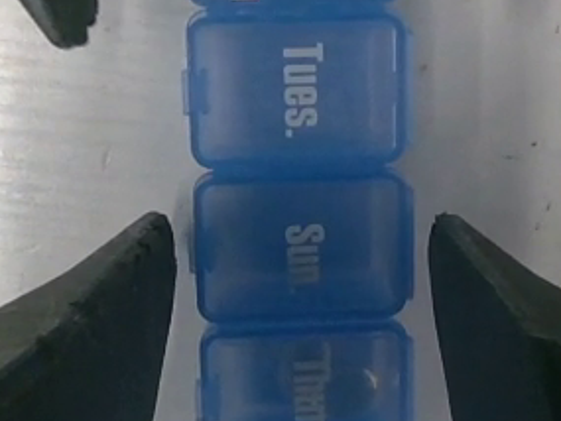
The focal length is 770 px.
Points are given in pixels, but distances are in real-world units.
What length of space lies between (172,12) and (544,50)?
0.077 meters

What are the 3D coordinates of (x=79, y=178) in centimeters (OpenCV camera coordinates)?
(-4.1, -0.7, 15.7)

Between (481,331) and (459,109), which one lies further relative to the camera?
(459,109)

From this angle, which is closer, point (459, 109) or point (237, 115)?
point (237, 115)

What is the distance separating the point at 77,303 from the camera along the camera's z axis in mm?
100

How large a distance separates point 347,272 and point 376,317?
1.1 cm

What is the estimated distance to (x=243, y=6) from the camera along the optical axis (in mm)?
131

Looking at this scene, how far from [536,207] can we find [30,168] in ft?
0.346

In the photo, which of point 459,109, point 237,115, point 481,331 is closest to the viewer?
point 481,331

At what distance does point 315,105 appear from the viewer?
0.134 m

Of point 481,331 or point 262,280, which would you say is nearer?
point 481,331

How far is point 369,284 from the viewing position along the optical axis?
0.460ft

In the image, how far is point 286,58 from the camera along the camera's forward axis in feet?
0.434

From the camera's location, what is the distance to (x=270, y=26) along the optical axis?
0.431 ft

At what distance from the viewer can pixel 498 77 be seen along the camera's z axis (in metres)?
0.156

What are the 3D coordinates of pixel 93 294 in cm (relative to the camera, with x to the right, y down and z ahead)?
(-2.5, 1.1, 10.4)

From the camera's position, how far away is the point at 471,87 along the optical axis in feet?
0.513

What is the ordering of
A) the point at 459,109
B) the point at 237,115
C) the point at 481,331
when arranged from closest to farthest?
the point at 481,331
the point at 237,115
the point at 459,109

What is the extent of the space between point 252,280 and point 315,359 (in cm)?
1.9

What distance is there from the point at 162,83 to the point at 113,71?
0.033 feet

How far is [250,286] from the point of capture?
0.140 meters

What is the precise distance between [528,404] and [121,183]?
96 mm

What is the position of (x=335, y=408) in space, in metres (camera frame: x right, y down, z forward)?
(0.010, 0.036, 0.144)
